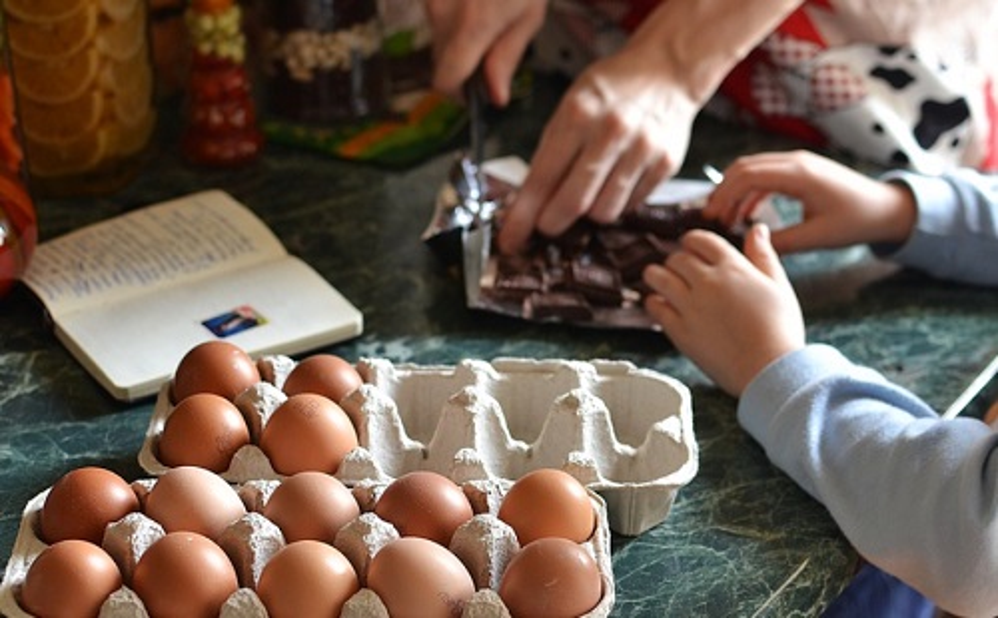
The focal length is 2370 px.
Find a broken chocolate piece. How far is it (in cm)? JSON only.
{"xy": [557, 306], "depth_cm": 124.0}
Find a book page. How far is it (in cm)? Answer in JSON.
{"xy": [188, 315], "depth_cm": 122.6}
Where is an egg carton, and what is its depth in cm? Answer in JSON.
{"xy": [499, 427], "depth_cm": 108.9}
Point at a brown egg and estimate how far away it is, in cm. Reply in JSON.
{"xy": [194, 501], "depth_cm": 99.6}
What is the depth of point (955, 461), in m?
1.06
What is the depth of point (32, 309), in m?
1.24
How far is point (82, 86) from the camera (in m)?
1.33
